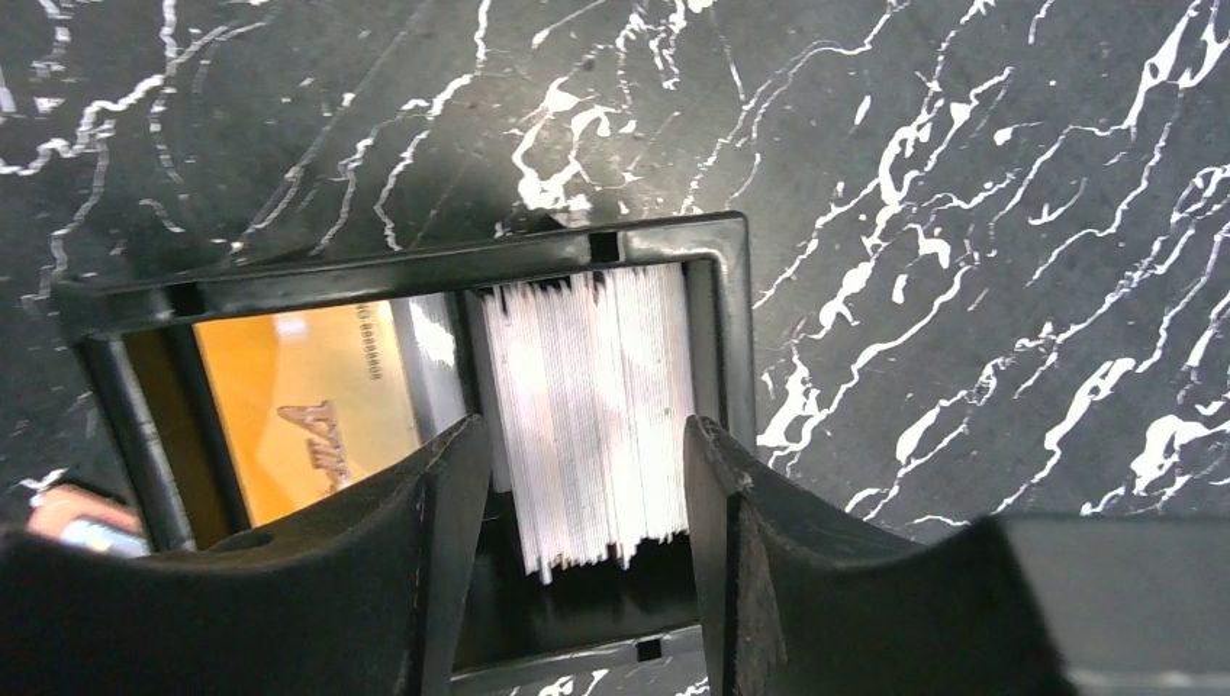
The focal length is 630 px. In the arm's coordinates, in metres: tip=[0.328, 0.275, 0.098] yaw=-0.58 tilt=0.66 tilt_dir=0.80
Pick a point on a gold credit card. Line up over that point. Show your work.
Gold credit card: pixel (305, 370)
Where the gripper would land: (573, 397)
Offset right in the picture ~ -0.078 m
Offset up in the picture ~ 0.005 m
Picture right, in the arm's axes = (cos(yaw), sin(yaw)) = (cos(-0.58), sin(-0.58)) = (0.836, -0.548)
Picture up, in the arm's axes = (-sin(yaw), cos(yaw)) = (0.548, 0.836)
Move = offset right * picture right + offset up * picture up = -0.078 * (0.836, -0.548) + 0.005 * (0.548, 0.836) = (-0.062, 0.047) m
New position = tip + move = (0.328, 0.275) + (-0.062, 0.047) = (0.266, 0.322) m
Distance to move = sqrt((-0.062)**2 + 0.047**2) = 0.078 m
Lined up before moving (within 0.02 m)? 0.078 >= 0.02, so no
